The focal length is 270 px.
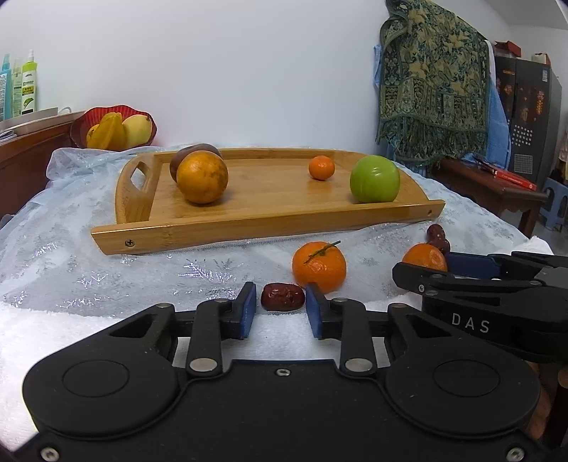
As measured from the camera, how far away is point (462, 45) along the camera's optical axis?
0.69 metres

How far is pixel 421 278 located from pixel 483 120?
3.722 ft

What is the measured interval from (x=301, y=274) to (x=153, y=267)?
112 millimetres

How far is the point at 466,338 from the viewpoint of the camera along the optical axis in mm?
61

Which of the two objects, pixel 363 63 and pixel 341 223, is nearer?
pixel 341 223

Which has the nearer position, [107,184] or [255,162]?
[107,184]

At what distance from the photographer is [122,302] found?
14.7 centimetres

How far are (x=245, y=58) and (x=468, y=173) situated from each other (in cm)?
73.9

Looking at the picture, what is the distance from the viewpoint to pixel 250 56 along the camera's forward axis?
0.65 m

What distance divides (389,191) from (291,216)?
4.71 inches

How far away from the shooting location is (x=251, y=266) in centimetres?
20.0

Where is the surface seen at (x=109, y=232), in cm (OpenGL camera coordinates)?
(-13.4, -0.7, -17.3)

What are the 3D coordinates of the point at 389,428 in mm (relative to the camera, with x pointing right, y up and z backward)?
(21, -41, -38)

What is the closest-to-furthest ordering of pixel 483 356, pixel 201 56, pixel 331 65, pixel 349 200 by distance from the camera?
pixel 483 356 → pixel 349 200 → pixel 201 56 → pixel 331 65

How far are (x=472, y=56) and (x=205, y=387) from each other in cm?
127.5

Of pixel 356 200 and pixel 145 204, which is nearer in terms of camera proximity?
pixel 145 204

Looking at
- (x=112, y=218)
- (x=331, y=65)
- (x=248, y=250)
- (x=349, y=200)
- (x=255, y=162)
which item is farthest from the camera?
(x=331, y=65)

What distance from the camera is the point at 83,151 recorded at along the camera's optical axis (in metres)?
0.37

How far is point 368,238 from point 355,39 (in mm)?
782

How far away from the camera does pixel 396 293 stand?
0.620 ft

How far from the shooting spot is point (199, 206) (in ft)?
0.86

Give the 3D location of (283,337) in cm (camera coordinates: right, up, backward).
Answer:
(0.0, -6.4, -14.0)

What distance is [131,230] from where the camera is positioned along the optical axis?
0.18m
